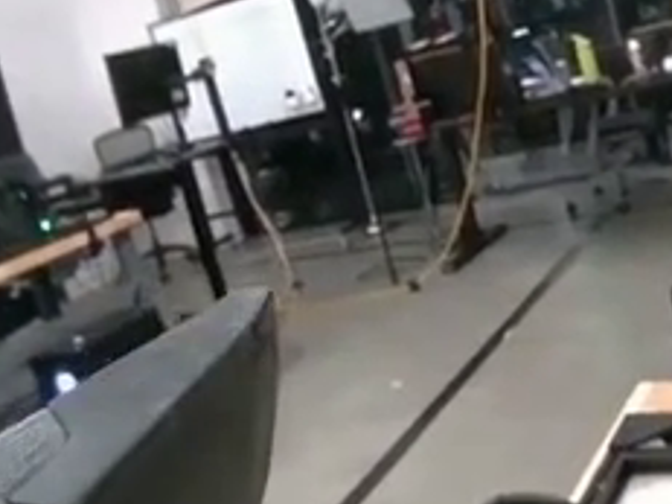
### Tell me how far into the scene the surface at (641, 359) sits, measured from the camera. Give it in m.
3.234

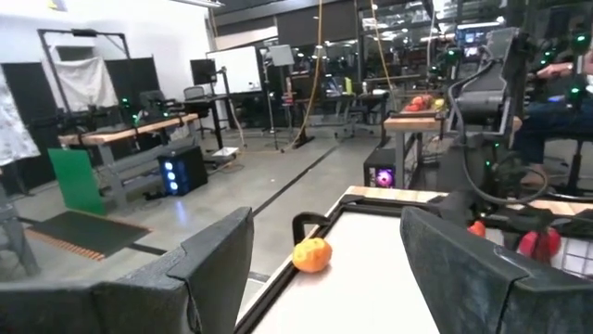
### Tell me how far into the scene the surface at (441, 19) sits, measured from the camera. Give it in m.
4.099

